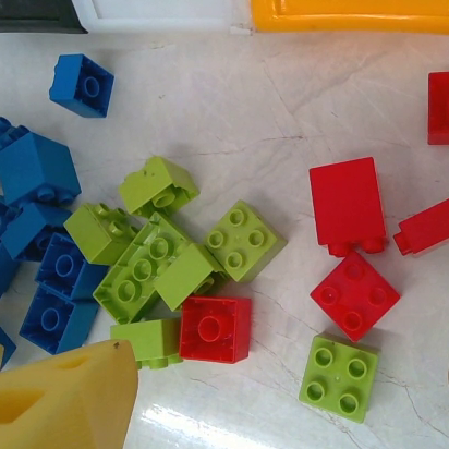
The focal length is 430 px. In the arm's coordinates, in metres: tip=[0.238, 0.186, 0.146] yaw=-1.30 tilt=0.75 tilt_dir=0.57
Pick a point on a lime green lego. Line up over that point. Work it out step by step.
Lime green lego: pixel (339, 373)
Where the gripper would land: (358, 332)
Offset right in the picture ≈ -0.009 m
Offset up in the picture ≈ -0.019 m
Picture right, in the arm's axes = (cos(yaw), sin(yaw)) = (cos(-1.30), sin(-1.30)) = (0.267, -0.964)
Picture up, in the arm's axes = (-sin(yaw), cos(yaw)) = (0.964, 0.267)
Move = offset right × picture right + offset up × picture up = -0.009 × (0.267, -0.964) + (-0.019) × (0.964, 0.267) = (-0.021, 0.004) m
Goal = tip + move = (0.238, 0.186) + (-0.021, 0.004) = (0.217, 0.190) m
Distance to move = √((-0.021)² + 0.004²) = 0.021 m
Lined up before the move (within 0.02 m)? 0.021 ≥ 0.02, so no
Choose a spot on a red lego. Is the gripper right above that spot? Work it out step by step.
Red lego: pixel (349, 215)
Where the gripper would land: (358, 332)
Offset right in the picture ≈ 0.001 m
Offset up in the picture ≈ 0.054 m
Picture right, in the arm's axes = (cos(yaw), sin(yaw)) = (cos(-1.30), sin(-1.30)) = (0.267, -0.964)
Picture up, in the arm's axes = (-sin(yaw), cos(yaw)) = (0.964, 0.267)
Move = offset right × picture right + offset up × picture up = 0.001 × (0.267, -0.964) + 0.054 × (0.964, 0.267) = (0.052, 0.013) m
Goal = tip + move = (0.238, 0.186) + (0.052, 0.013) = (0.290, 0.199) m
Distance to move = √(0.052² + 0.013²) = 0.054 m
Lined up (within 0.02 m)? 0.054 ≥ 0.02, so no
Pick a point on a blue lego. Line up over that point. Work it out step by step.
Blue lego: pixel (83, 84)
Where the gripper would land: (358, 332)
Offset right in the picture ≈ -0.167 m
Offset up in the picture ≈ 0.153 m
Picture right, in the arm's axes = (cos(yaw), sin(yaw)) = (cos(-1.30), sin(-1.30)) = (0.267, -0.964)
Picture up, in the arm's axes = (-sin(yaw), cos(yaw)) = (0.964, 0.267)
Move = offset right × picture right + offset up × picture up = -0.167 × (0.267, -0.964) + 0.153 × (0.964, 0.267) = (0.103, 0.202) m
Goal = tip + move = (0.238, 0.186) + (0.103, 0.202) = (0.341, 0.388) m
Distance to move = √(0.103² + 0.202²) = 0.227 m
Lined up before the move (within 0.02 m)? 0.227 ≥ 0.02, so no
